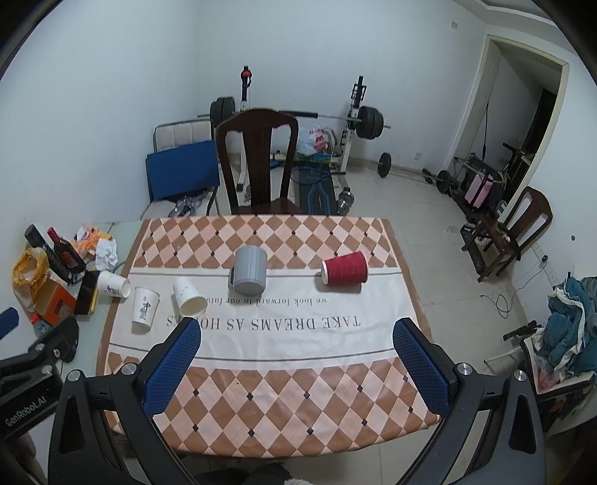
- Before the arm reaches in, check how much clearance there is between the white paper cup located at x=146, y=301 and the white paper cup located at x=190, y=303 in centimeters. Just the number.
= 5
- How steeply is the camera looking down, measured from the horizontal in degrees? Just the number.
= 47
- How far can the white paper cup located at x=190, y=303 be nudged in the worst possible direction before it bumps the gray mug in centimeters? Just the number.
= 6
